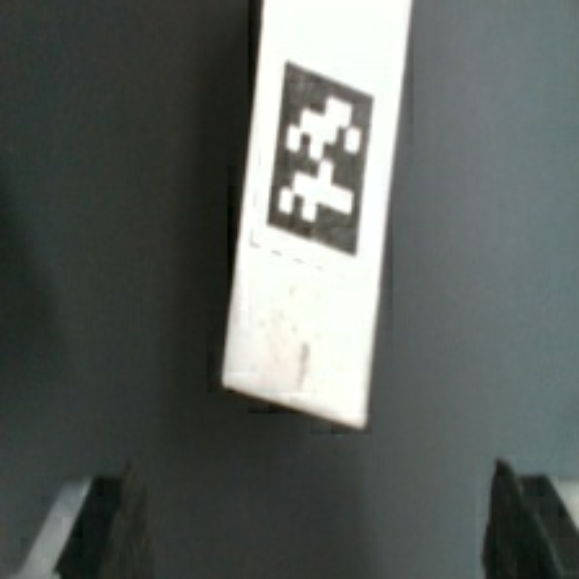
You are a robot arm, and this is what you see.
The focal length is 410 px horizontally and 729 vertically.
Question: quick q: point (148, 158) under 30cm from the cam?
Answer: yes

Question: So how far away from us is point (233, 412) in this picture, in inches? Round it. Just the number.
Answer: 4

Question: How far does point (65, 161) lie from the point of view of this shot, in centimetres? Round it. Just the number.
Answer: 11

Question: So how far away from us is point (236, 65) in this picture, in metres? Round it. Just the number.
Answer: 0.11

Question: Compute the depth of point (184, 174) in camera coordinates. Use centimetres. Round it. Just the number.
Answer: 11

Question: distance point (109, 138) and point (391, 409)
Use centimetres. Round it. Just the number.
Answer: 9

